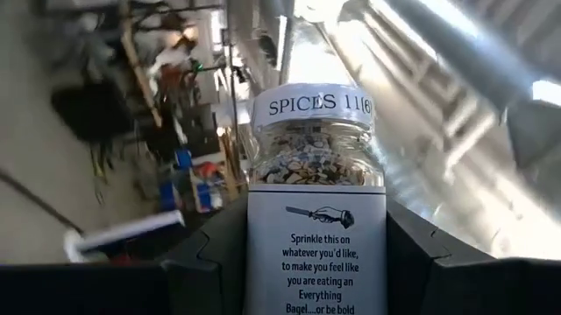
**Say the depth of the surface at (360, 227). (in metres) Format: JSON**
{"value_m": 0.079}

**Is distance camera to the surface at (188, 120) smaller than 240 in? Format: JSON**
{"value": true}

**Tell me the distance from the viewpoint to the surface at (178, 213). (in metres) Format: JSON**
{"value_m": 2.733}

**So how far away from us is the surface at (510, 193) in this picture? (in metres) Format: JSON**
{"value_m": 1.804}

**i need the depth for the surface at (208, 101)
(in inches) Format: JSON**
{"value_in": 166.0}

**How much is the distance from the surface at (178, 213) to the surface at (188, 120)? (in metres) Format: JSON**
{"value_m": 1.983}

